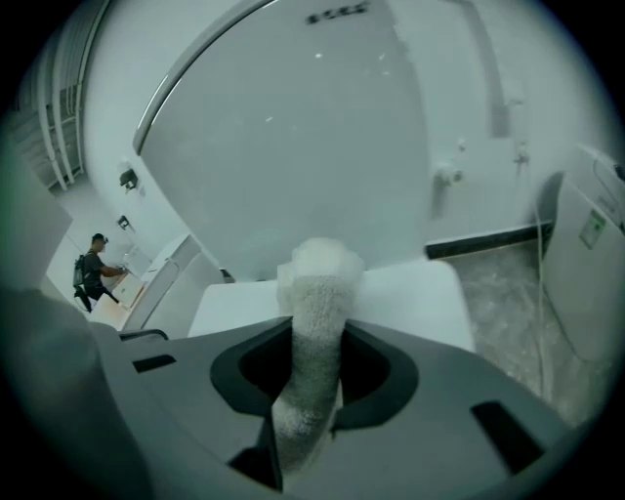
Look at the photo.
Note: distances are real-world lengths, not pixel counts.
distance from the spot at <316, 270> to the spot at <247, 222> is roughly 12.8cm
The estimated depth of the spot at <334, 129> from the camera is 9.7cm.
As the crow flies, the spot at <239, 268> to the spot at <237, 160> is 18.8cm.
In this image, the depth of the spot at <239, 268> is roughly 25.2cm.
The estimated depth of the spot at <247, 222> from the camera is 17.6cm.
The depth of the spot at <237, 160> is 12.4cm.
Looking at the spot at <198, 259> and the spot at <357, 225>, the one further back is the spot at <198, 259>.
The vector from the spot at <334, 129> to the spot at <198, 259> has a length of 59.8cm.
